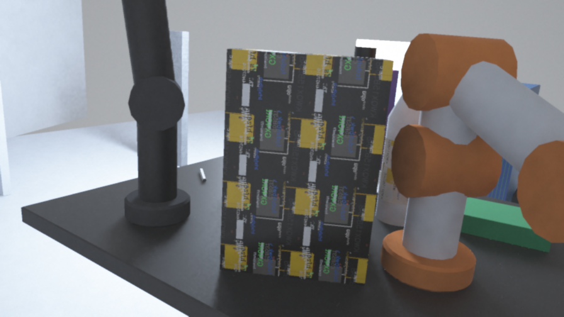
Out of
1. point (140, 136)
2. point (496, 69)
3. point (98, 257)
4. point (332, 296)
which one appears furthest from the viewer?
point (140, 136)

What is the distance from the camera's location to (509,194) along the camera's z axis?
6.861 ft

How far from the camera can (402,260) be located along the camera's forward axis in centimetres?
57.3

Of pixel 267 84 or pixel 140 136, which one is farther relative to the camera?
pixel 140 136

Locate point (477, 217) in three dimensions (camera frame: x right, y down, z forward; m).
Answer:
(0.333, 0.100, 0.738)

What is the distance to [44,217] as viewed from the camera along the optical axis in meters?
0.702

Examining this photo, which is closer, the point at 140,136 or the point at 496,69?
the point at 496,69

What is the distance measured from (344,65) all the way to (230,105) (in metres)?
0.142

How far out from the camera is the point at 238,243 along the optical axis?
567mm

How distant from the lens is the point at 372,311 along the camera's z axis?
1.679ft

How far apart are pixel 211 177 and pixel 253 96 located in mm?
471

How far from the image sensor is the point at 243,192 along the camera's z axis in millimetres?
548

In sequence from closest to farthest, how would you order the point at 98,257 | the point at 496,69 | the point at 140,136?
1. the point at 496,69
2. the point at 98,257
3. the point at 140,136

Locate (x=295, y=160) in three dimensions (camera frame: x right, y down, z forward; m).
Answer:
(0.017, 0.002, 0.531)

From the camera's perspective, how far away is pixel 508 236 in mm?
721

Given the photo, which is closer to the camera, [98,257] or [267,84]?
[267,84]

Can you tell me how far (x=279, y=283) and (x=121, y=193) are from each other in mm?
419

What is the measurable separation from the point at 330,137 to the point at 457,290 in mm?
264

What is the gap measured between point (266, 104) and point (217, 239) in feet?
0.836

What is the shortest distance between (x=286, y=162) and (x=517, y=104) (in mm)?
262

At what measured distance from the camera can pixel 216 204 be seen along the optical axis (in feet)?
2.639

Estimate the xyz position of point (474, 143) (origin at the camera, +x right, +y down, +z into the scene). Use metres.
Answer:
(0.241, -0.019, 0.542)

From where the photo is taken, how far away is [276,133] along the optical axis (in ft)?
1.721
